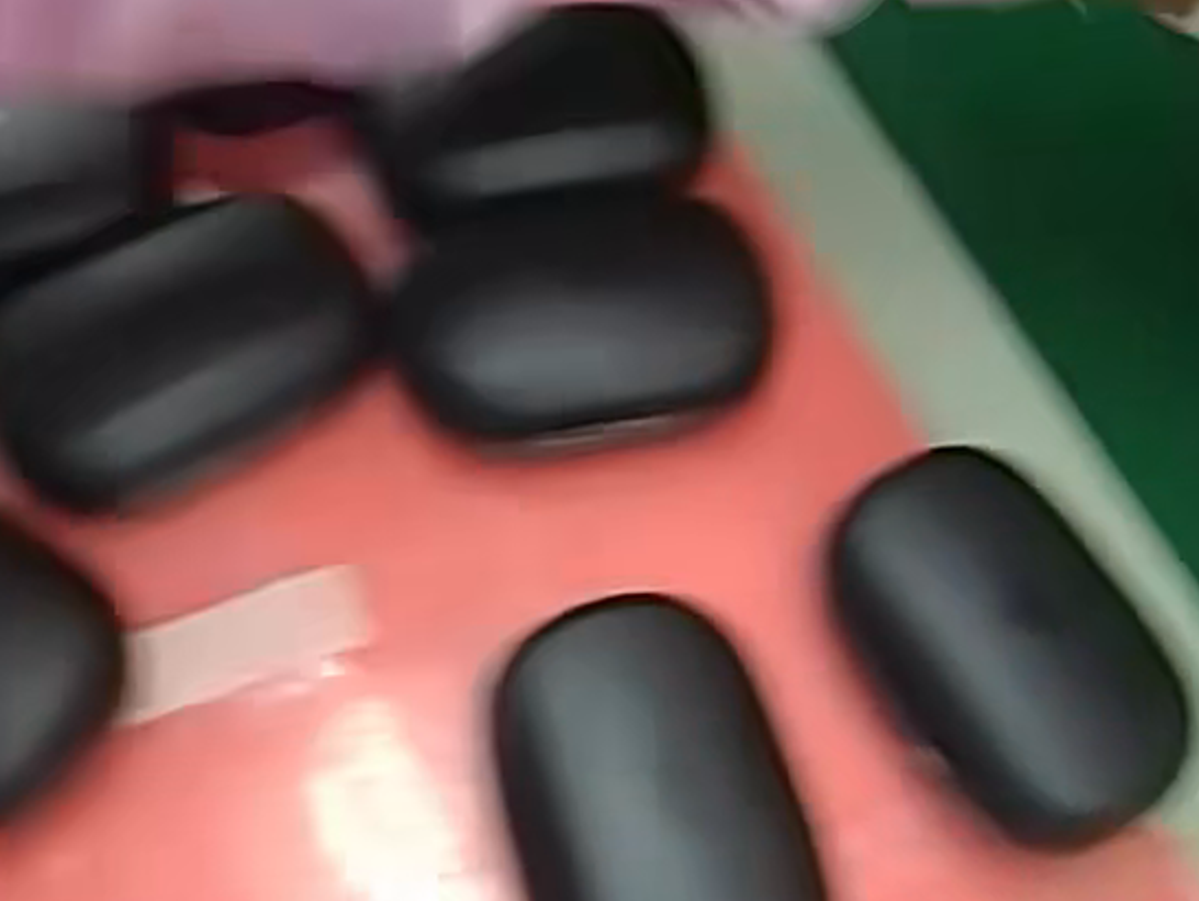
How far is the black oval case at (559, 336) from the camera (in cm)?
37.6
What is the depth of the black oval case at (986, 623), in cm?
34.1
